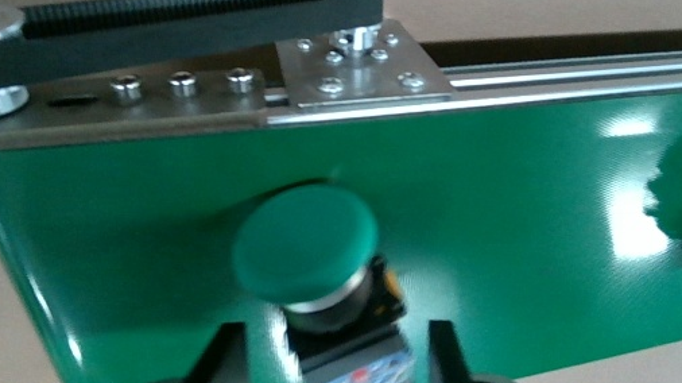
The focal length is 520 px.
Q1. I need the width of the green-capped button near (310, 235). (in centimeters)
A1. 4.2 centimeters, roughly.

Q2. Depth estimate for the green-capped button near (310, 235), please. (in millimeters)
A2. I'd say 154 millimeters.

